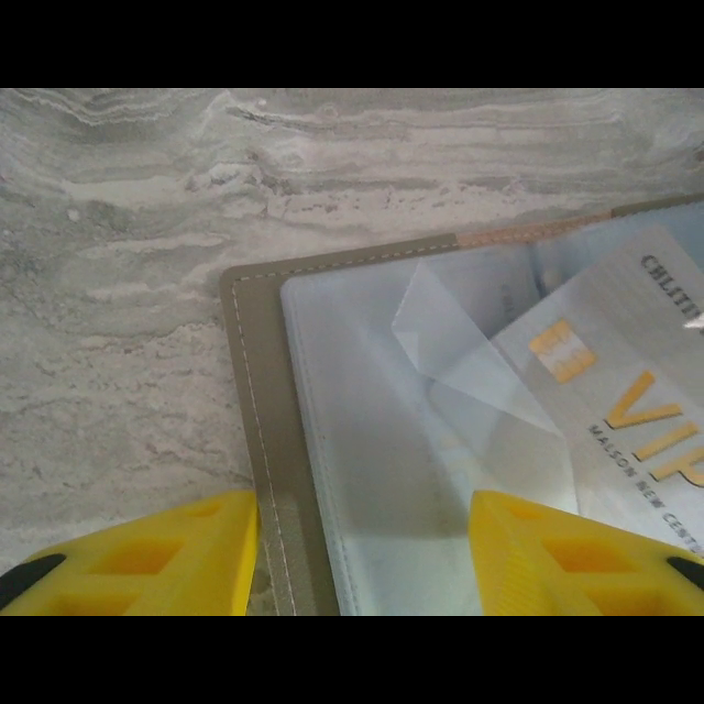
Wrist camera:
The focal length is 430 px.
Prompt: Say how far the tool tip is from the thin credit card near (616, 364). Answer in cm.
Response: Roughly 6.2 centimetres.

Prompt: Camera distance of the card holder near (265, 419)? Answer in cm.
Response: Roughly 10.0 centimetres.

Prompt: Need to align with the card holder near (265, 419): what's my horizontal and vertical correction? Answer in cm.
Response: 2.3 centimetres to the left, 1.4 centimetres up.

